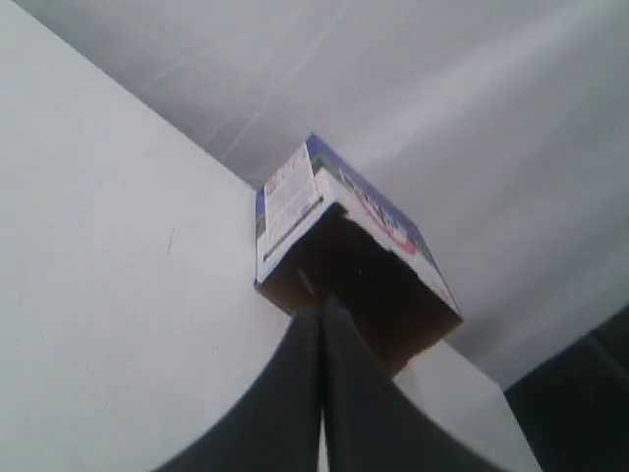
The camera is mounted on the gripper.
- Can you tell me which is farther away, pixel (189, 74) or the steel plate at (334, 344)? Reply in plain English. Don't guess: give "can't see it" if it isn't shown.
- can't see it
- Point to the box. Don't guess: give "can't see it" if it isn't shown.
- (345, 255)
